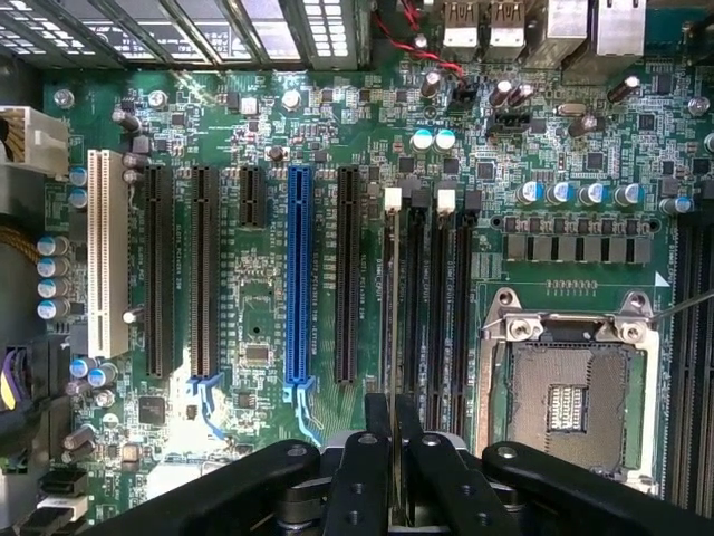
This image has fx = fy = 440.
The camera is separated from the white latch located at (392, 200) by 6.7 in.
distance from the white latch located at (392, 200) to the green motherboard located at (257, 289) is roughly 2.8 in
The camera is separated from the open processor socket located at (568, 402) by 7.4 in.
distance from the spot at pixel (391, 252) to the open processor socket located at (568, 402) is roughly 3.9 in
